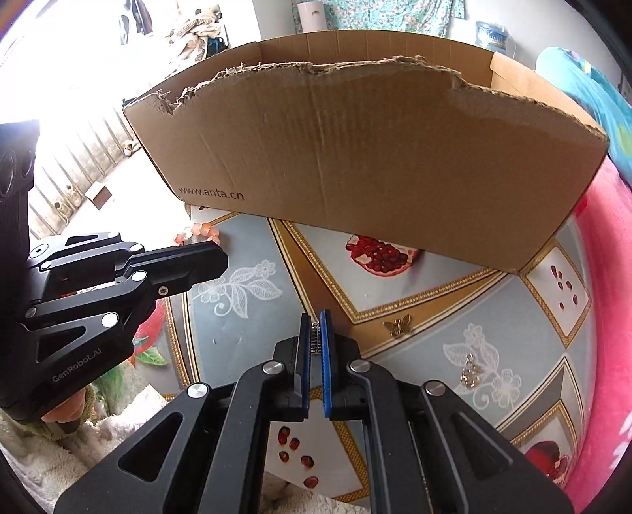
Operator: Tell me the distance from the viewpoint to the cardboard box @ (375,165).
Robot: around 104 mm
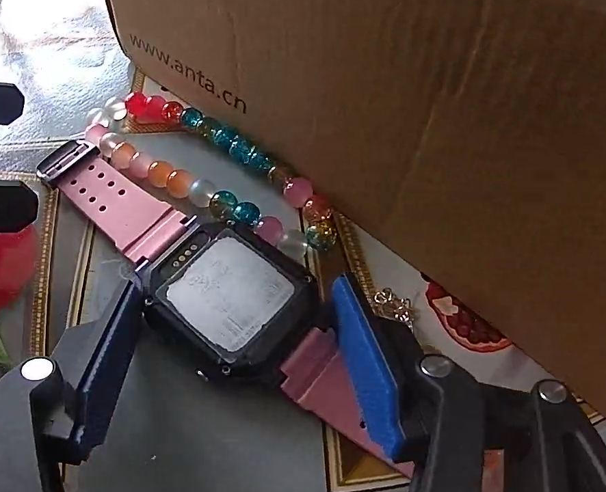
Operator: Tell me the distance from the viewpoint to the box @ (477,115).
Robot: around 86 mm
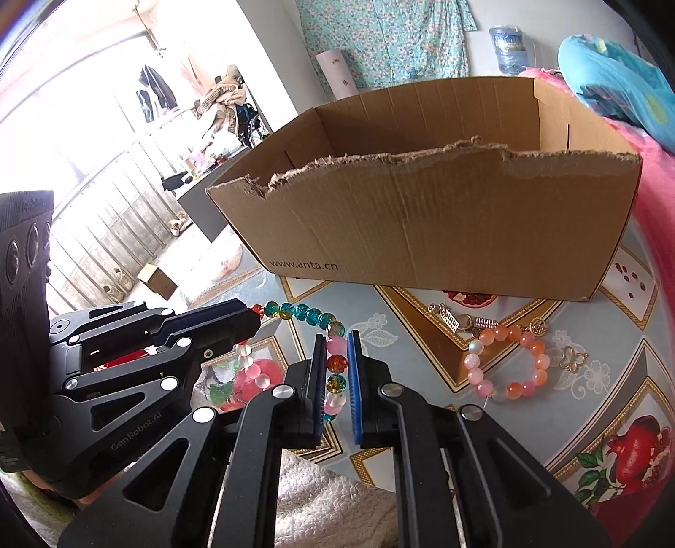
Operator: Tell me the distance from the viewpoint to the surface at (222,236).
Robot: around 388 mm
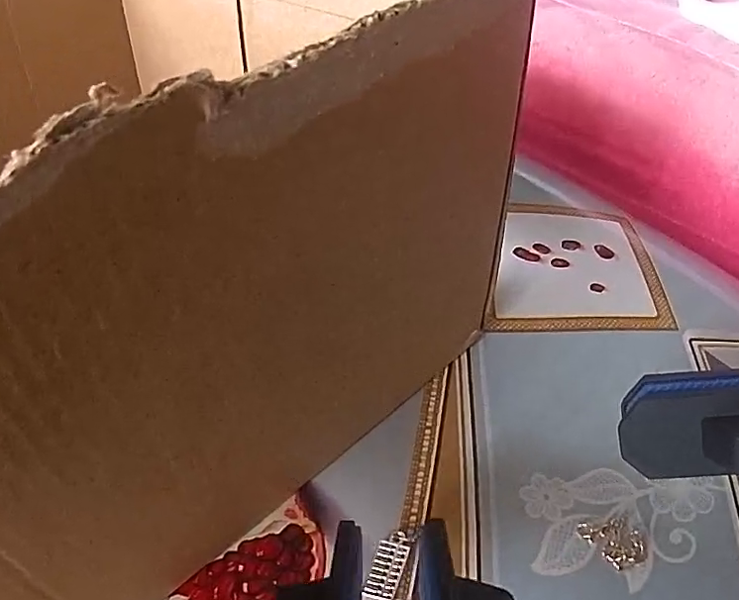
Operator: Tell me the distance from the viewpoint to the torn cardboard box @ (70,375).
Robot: around 79 mm
